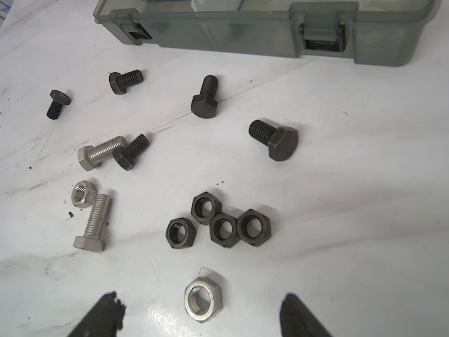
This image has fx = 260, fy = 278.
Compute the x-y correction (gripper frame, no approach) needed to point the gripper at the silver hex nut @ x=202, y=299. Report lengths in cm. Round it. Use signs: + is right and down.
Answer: 1, 8
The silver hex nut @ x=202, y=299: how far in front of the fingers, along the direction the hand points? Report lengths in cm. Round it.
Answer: 6
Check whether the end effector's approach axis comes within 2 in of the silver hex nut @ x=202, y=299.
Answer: No
